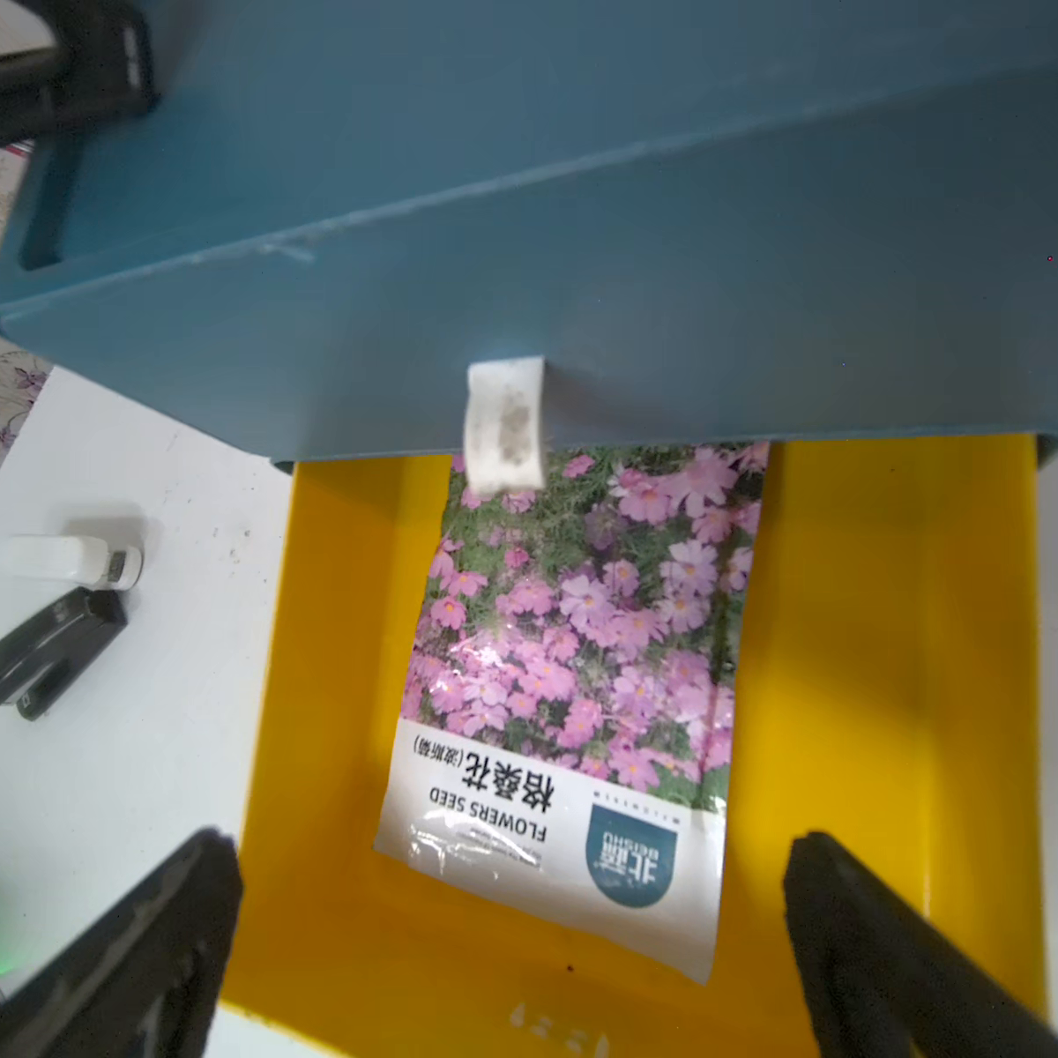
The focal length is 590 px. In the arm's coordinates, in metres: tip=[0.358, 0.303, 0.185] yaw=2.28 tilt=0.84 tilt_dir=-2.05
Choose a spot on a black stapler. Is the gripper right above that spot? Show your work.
Black stapler: pixel (55, 644)
Where the gripper would land: (615, 801)
Error right in the image: about -0.361 m
Error up in the image: about 0.062 m
Image right, in the arm's axes = (cos(yaw), sin(yaw)) = (cos(2.28), sin(2.28)) = (-0.651, 0.759)
Image up, in the arm's axes = (-sin(yaw), cos(yaw)) = (-0.759, -0.651)
Move = error right * image right + error up * image up = -0.361 * (-0.651, 0.759) + 0.062 * (-0.759, -0.651) = (0.188, -0.314) m
New position = tip + move = (0.358, 0.303) + (0.188, -0.314) = (0.546, -0.011) m
Length of the move = sqrt(0.188^2 + (-0.314)^2) = 0.366 m
Lined up (within 0.02 m)? 0.366 >= 0.02, so no
